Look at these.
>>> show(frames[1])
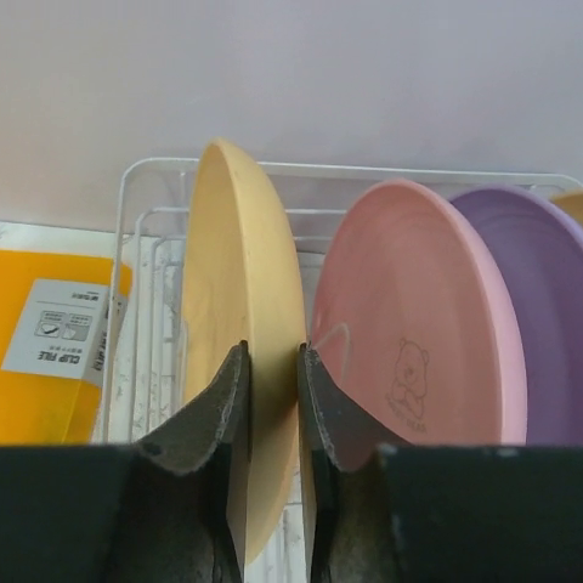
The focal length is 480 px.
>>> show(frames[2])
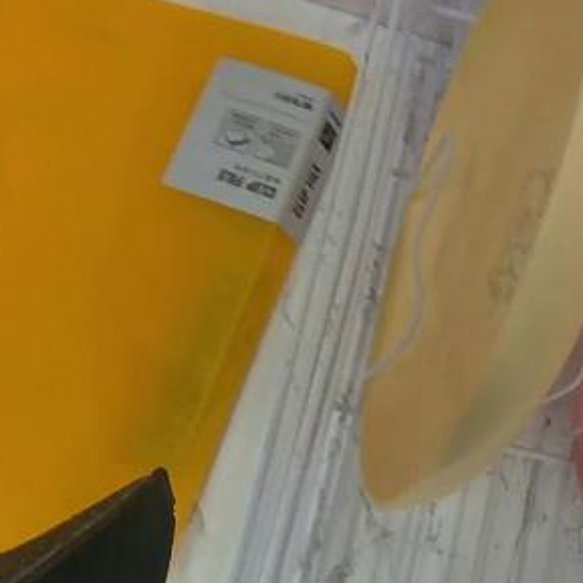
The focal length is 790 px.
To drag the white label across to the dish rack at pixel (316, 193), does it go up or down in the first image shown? up
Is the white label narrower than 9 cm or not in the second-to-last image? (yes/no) yes
